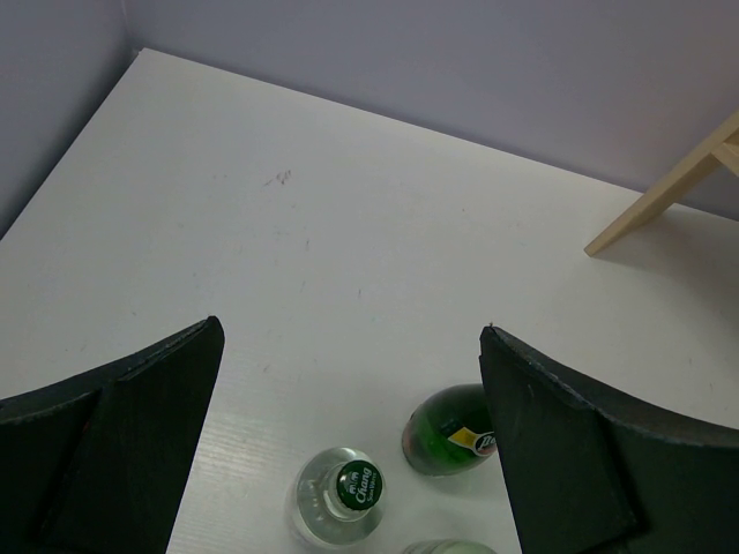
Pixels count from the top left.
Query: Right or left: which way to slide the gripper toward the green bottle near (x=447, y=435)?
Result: right
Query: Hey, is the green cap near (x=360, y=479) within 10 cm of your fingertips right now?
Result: no
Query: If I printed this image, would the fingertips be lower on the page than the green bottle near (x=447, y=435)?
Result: no
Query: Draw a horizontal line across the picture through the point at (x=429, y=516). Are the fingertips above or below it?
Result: above
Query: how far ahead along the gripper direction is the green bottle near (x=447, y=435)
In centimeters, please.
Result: roughly 4.9 cm
